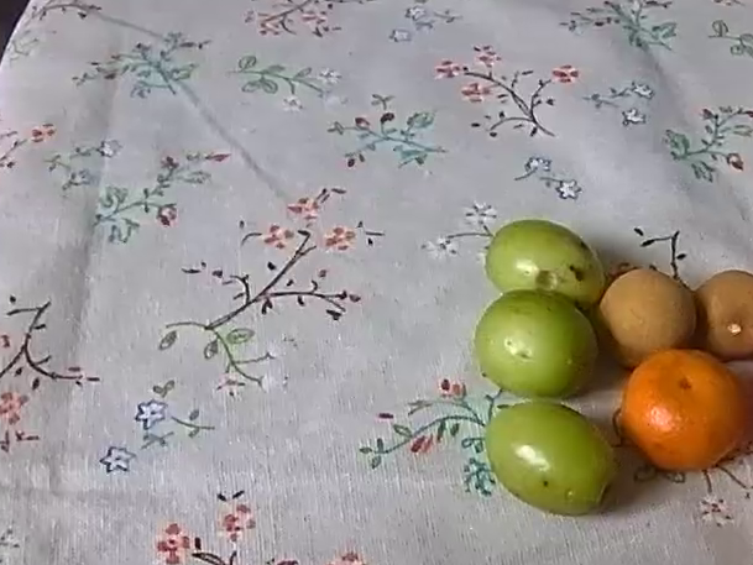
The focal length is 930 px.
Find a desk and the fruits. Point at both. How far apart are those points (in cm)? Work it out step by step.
Desk: pixel (292, 162), depth ≈ 31.5 cm
Fruits: pixel (681, 409), depth ≈ 22.9 cm
Difference in the image plane ≈ 14.2 cm
Depth difference = 31.5 - 22.9 = 8.6 cm
Distance = √(difference in the image plane² + depth difference²) = √(14.2² + 8.6²) = 16.6 cm
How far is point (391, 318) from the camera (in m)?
0.276
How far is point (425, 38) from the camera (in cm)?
35.8
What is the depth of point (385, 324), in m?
0.274
